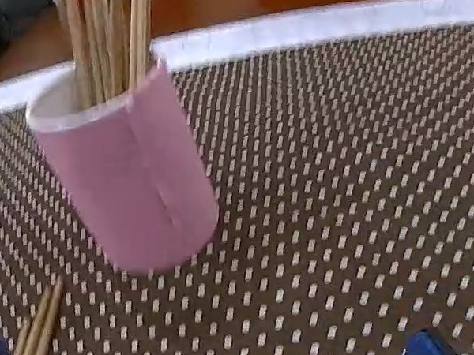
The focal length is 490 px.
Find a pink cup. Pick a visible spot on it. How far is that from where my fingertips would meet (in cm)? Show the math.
Where the fingertips would meet: at (211, 331), depth ≈ 12.9 cm
Pink cup: at (128, 164), depth ≈ 23.7 cm
Ahead = object depth - fingertip depth = 23.7 - 12.9 = 10.8 cm
Right of the fingertips ≈ -4.0 cm
Down from the fingertips ≈ -5.3 cm
Total distance = sqrt(ahead^2 + right^2 + down^2) = sqrt(10.8^2 + (-4.0)^2 + (-5.3)^2) = 12.7 cm
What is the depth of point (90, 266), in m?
0.304
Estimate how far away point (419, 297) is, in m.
0.218
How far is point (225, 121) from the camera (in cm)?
38.0
